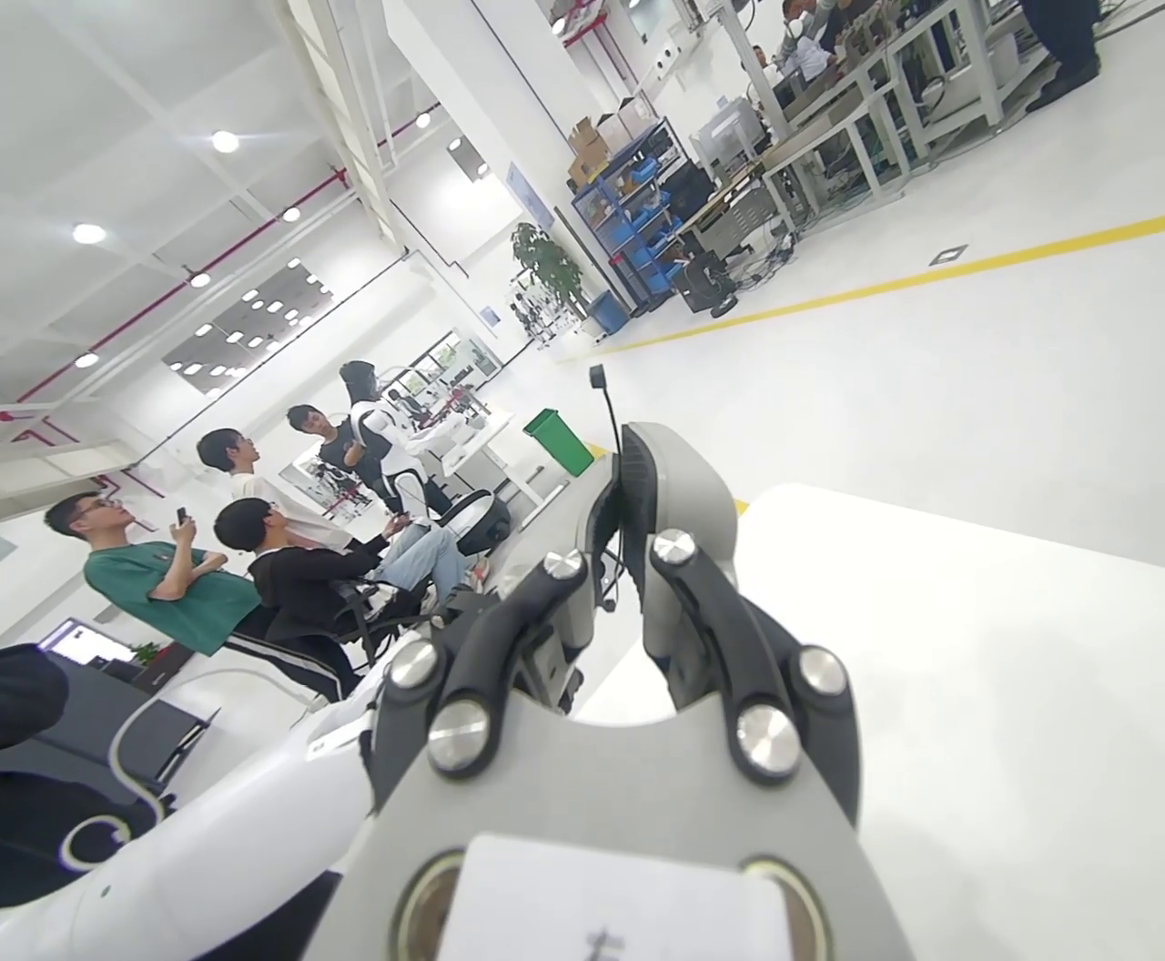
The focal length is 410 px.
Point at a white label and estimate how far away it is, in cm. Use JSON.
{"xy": [528, 899], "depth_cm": 4.3}
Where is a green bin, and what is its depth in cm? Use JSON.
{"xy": [548, 429], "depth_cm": 270.6}
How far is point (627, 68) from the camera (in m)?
5.682
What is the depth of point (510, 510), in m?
3.148
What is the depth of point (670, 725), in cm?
6.0
